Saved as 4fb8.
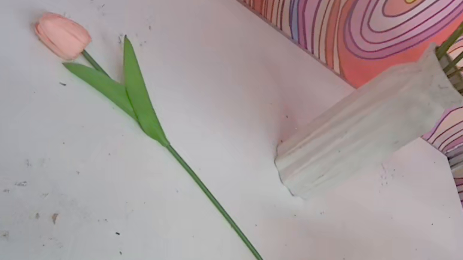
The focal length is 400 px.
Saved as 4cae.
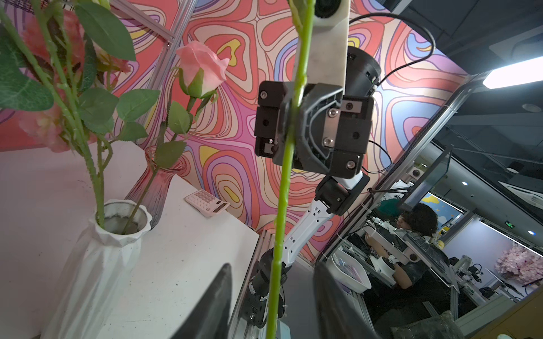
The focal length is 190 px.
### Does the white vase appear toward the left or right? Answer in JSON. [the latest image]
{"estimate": "left"}

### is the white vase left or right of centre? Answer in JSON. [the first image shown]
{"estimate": "right"}

